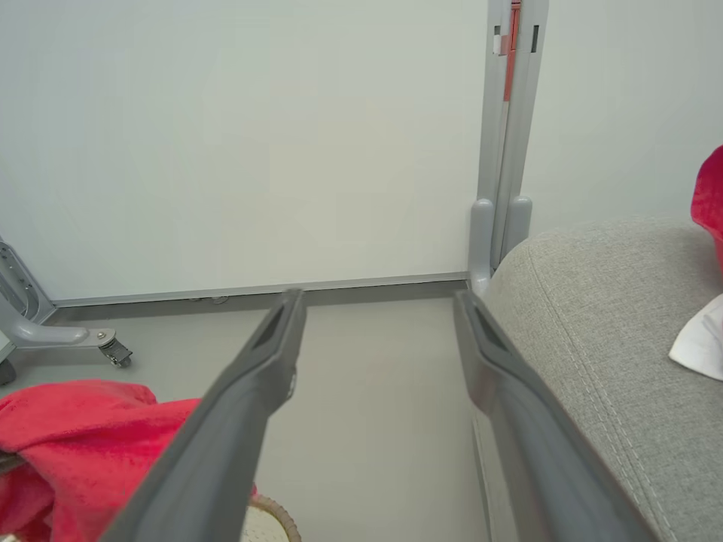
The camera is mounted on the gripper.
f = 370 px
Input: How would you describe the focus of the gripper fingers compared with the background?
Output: The gripper fingers appear somewhat soft and blurred, while the background is comparatively clearer.
Input: What's the straight distance from the seat at (599, 339) over to the point at (68, 291) (metres)? Round it.
Output: 0.98 m
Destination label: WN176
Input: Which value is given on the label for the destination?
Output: The destination label gives the value WN176.
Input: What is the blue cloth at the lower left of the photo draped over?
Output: The cloth at the lower left is red rather than blue, and what lies beneath it is mostly out of view.
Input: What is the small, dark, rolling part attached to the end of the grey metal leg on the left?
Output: A caster wheel
Input: The point at (500, 422) and the point at (538, 97): distance (metres)? Round it.
Output: 0.62 m
Input: Who is nearer to the camera, the seat at (599, 339) or the point at (596, 122)?
Output: the seat at (599, 339)
Input: Say the depth of the point at (382, 442). [metres] Round it.
Output: 0.55 m
